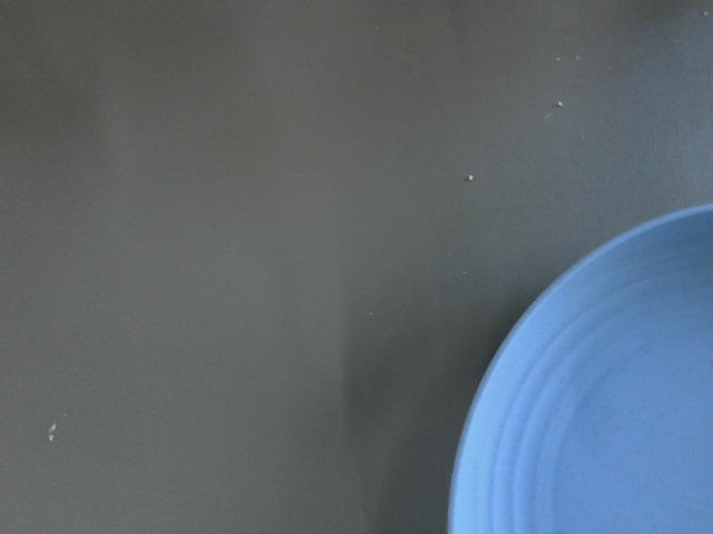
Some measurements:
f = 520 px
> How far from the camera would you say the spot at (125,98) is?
208 millimetres.
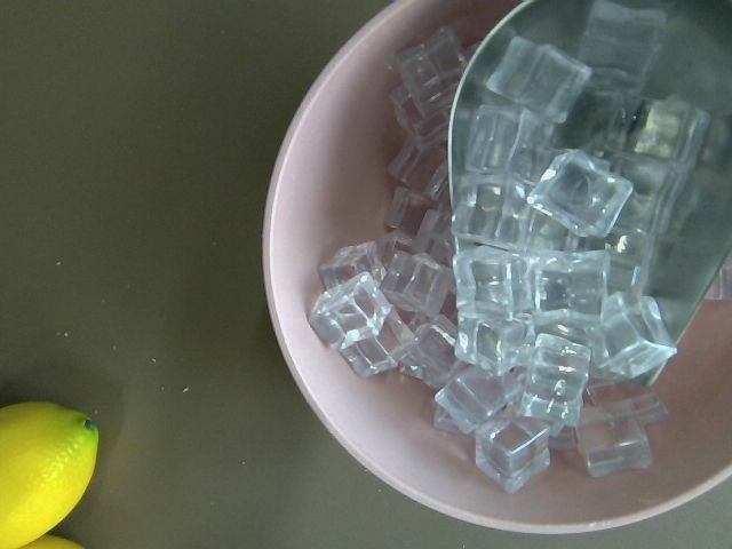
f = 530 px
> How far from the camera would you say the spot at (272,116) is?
276 millimetres.
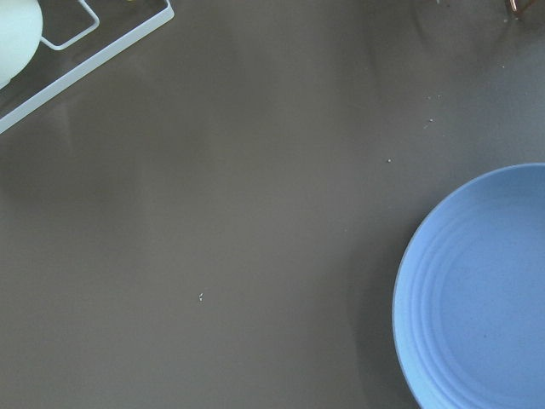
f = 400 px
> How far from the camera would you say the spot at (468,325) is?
306 millimetres.
